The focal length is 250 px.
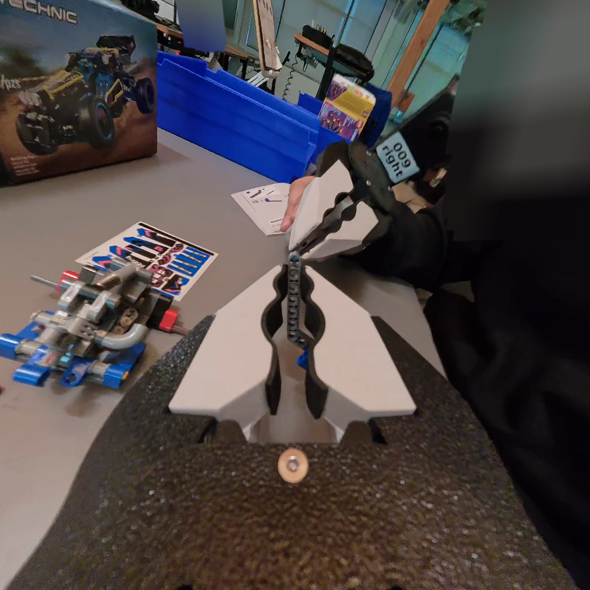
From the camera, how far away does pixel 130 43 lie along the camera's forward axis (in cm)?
26.2

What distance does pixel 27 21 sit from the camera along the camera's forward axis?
0.611 ft

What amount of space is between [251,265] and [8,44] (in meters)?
0.24

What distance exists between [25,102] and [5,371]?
22.5 cm

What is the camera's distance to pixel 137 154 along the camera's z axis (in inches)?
13.17

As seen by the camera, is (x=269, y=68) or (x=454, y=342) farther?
(x=269, y=68)

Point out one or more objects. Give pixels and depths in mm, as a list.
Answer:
- dark holed beam (294, 303): 148 mm

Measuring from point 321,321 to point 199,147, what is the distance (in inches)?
19.45

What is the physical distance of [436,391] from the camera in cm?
6.9

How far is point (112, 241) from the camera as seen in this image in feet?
0.73

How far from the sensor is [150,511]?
4.4 centimetres

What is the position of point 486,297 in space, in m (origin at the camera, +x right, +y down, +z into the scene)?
(0.253, 0.004, 0.327)

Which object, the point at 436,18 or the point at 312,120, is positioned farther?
the point at 436,18

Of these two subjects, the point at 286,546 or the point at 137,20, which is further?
the point at 137,20

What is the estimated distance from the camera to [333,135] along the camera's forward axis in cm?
71.4

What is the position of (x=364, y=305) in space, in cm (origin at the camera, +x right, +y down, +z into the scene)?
(8.4, 1.2, 30.0)

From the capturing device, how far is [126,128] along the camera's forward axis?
0.30 meters

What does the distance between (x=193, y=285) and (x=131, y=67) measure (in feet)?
0.86
